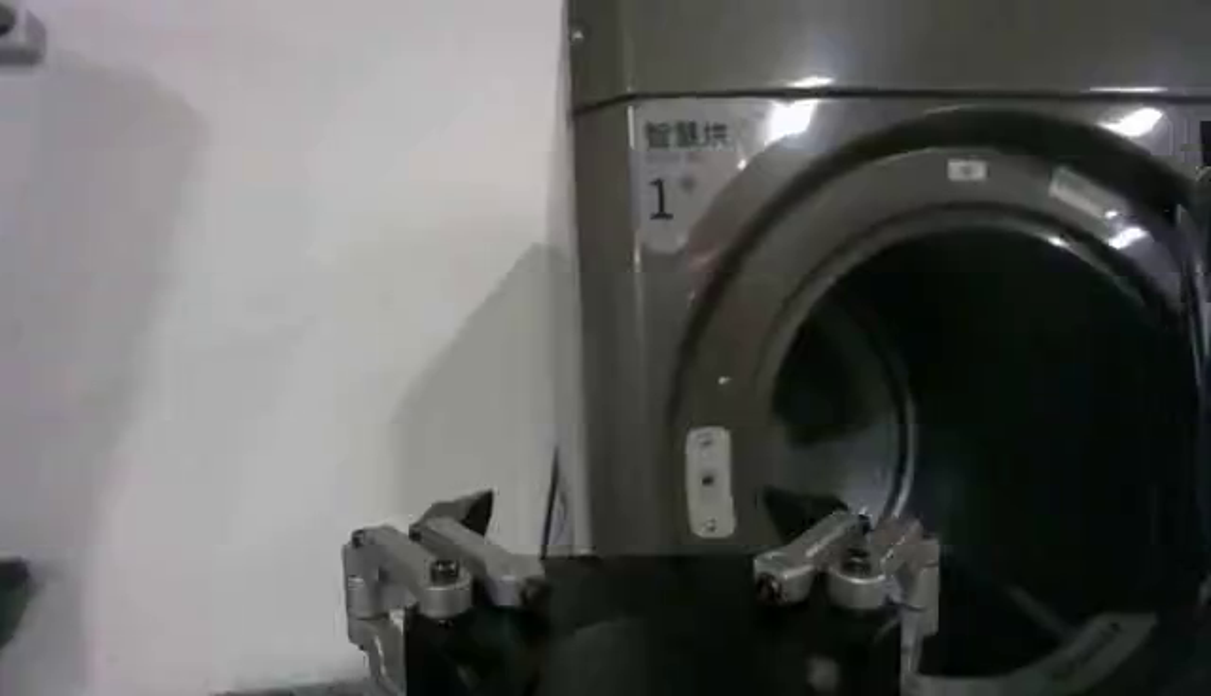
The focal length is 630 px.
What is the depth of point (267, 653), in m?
1.04
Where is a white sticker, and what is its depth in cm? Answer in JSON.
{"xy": [708, 441], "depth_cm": 48.4}
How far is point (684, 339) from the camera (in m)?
0.48
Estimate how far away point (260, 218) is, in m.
1.13
